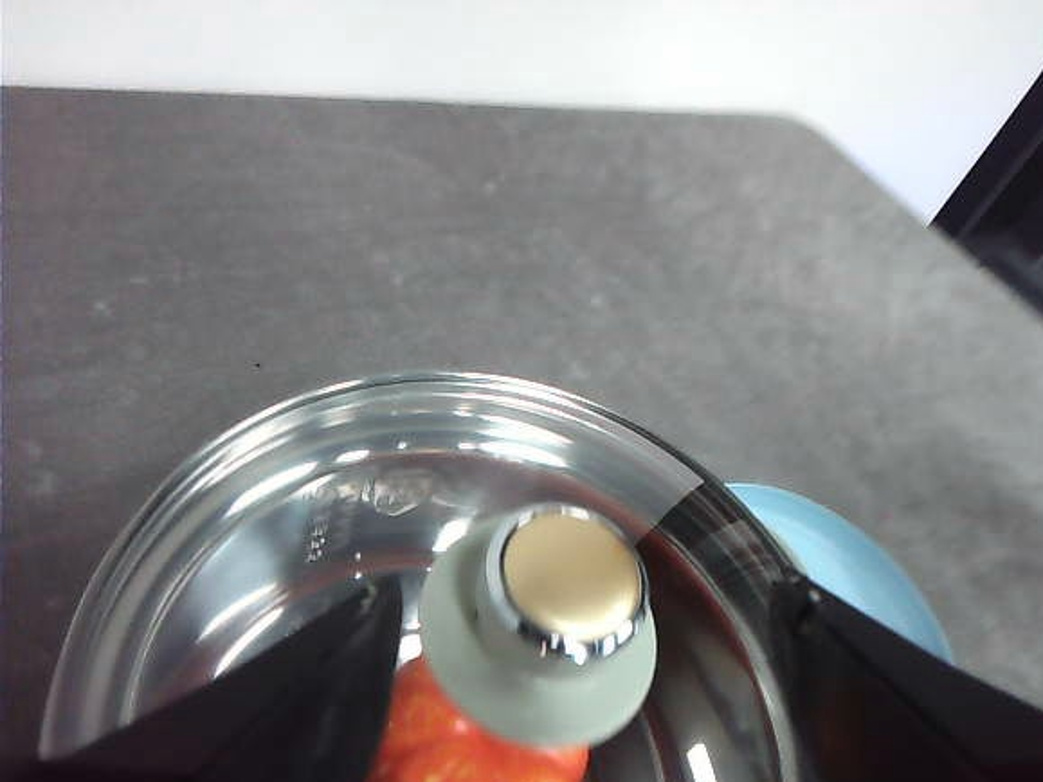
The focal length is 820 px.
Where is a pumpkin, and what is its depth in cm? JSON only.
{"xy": [472, 781], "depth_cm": 26.3}
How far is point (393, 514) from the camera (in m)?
0.315
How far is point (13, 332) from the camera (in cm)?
43.3
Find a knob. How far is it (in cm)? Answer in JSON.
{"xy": [550, 620], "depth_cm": 20.8}
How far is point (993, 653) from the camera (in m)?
0.531
